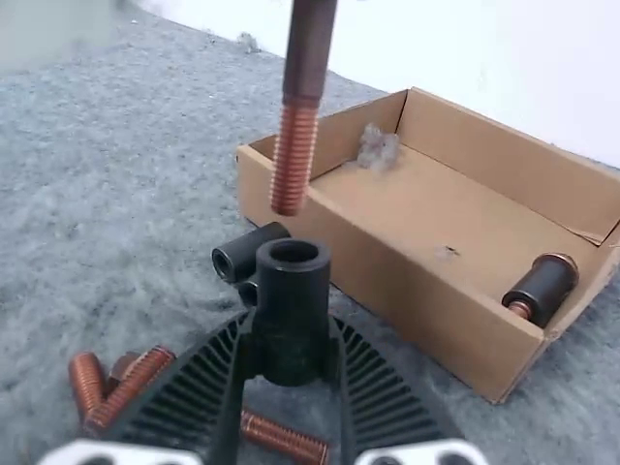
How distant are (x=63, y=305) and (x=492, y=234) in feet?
0.715

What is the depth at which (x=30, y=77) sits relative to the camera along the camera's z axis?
0.345 metres

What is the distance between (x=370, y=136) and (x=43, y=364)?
0.213 metres

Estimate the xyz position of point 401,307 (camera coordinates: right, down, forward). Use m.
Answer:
(0.034, 0.030, 0.177)

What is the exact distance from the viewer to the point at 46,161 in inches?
10.06

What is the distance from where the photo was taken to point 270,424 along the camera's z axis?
0.146 meters

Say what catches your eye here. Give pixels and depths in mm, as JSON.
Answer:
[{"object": "loose sleeve", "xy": [242, 257], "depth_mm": 195}, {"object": "black sleeve", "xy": [290, 301], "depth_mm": 111}]

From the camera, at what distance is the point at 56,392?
0.149 metres

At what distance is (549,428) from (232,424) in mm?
126

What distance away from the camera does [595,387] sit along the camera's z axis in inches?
6.99

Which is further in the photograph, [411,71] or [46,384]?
[411,71]

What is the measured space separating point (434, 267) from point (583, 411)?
82 mm

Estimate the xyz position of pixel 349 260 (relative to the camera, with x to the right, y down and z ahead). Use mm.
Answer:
(13, 11, 186)

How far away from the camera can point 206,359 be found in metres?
0.102

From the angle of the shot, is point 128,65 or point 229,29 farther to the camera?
point 229,29

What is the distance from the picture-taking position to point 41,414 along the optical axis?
143 millimetres

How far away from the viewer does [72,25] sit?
457 mm
